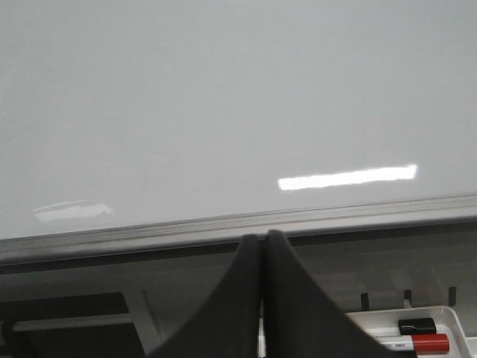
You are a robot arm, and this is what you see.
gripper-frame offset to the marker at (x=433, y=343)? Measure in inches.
It's 6.0 inches to the right, 8.4 inches down and 6.9 inches forward.
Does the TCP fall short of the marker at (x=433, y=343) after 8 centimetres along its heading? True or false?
true
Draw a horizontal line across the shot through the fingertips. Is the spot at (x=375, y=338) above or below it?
The spot at (x=375, y=338) appears below the fingertips in the shot.
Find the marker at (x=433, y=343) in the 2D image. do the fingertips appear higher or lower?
The fingertips are higher in the 2D image.
